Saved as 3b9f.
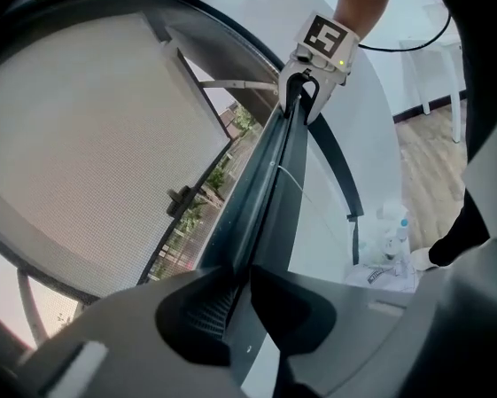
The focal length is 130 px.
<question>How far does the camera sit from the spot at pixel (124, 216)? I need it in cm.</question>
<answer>28.6 centimetres.</answer>
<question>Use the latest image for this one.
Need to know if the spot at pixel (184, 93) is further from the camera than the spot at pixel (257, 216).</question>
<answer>Yep.</answer>
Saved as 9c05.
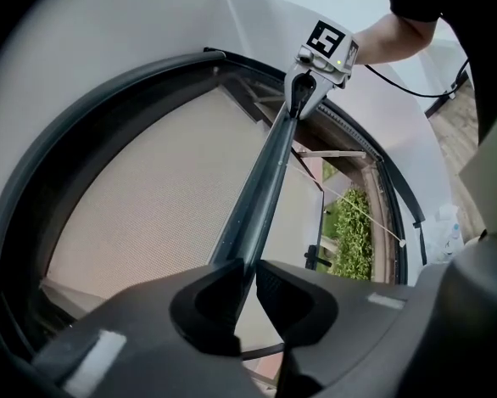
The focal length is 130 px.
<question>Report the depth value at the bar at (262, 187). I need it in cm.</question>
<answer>13.5 centimetres.</answer>
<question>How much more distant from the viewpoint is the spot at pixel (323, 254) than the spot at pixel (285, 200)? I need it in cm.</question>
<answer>345.9 centimetres.</answer>
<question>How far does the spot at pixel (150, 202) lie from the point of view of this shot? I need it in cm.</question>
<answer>23.2 centimetres.</answer>
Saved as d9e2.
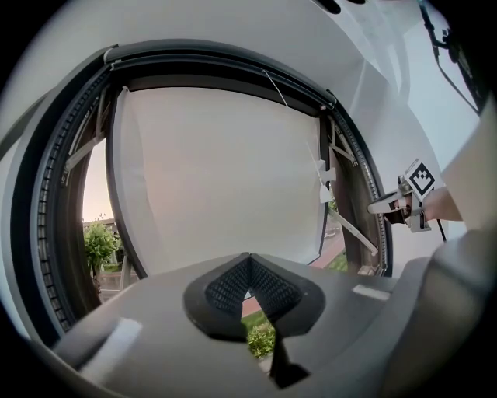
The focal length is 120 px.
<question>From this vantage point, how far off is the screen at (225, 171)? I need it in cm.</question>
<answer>33.9 centimetres.</answer>
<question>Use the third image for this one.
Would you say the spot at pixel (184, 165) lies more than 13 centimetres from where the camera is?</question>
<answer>Yep.</answer>
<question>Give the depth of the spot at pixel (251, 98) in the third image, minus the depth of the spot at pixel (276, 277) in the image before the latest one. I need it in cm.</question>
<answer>26.5 centimetres.</answer>
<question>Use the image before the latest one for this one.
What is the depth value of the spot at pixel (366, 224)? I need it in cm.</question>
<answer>299.6 centimetres.</answer>
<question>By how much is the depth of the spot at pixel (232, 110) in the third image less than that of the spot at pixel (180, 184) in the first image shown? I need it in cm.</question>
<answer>11.7 centimetres.</answer>
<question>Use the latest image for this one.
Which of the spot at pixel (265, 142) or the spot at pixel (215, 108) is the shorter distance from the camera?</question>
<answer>The spot at pixel (215, 108).</answer>
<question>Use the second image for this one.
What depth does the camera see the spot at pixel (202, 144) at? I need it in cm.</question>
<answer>33.4 centimetres.</answer>
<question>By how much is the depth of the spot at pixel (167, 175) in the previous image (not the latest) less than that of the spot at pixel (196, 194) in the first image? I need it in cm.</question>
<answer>20.7 centimetres.</answer>
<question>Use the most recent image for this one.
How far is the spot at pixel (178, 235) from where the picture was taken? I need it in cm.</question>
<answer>30.3 centimetres.</answer>
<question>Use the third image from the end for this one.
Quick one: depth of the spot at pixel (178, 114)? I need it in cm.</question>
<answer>41.5 centimetres.</answer>
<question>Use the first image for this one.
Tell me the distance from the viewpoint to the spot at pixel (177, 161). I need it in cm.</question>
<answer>42.8 centimetres.</answer>
